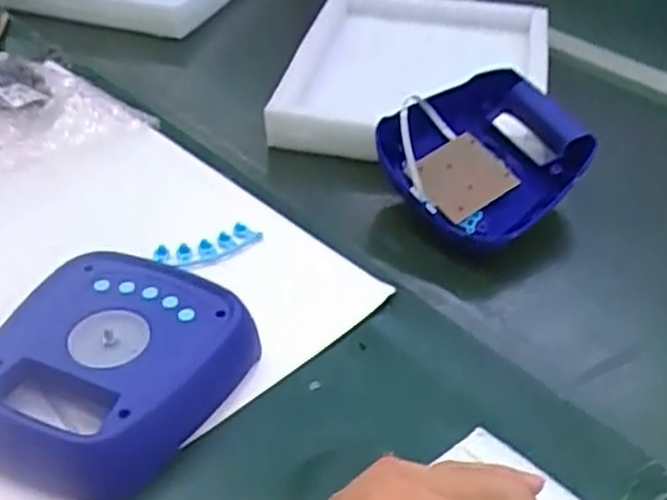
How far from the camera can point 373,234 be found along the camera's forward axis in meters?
0.686

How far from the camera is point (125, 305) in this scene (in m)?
0.528

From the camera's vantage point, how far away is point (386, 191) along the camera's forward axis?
2.344 feet

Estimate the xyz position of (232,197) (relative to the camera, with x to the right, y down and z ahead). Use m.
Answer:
(-0.100, -0.052, 0.729)

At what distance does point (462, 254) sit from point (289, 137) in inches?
9.13

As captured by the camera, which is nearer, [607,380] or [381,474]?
[381,474]

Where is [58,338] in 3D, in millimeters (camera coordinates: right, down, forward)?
(-183, 59, 498)

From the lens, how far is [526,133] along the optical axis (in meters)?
0.723

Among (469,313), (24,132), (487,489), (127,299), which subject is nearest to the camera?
(487,489)

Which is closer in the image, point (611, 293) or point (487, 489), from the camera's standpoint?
point (487, 489)

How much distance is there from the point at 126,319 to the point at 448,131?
1.185 feet

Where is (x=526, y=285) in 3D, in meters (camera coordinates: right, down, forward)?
(0.171, 0.031, 0.642)

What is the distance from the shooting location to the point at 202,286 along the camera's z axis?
0.534 meters

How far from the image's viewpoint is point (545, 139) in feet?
2.311

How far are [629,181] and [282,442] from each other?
1.557ft

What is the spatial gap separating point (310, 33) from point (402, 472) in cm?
78.8

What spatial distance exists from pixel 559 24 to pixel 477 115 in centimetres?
32.9

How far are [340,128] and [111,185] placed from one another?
248mm

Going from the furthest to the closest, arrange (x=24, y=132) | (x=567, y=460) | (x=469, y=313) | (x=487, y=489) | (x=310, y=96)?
(x=310, y=96) → (x=24, y=132) → (x=469, y=313) → (x=567, y=460) → (x=487, y=489)

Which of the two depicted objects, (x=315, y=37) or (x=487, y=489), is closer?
(x=487, y=489)

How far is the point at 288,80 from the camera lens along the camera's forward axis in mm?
858

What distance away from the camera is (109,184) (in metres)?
0.780

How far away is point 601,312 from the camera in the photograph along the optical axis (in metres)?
0.610
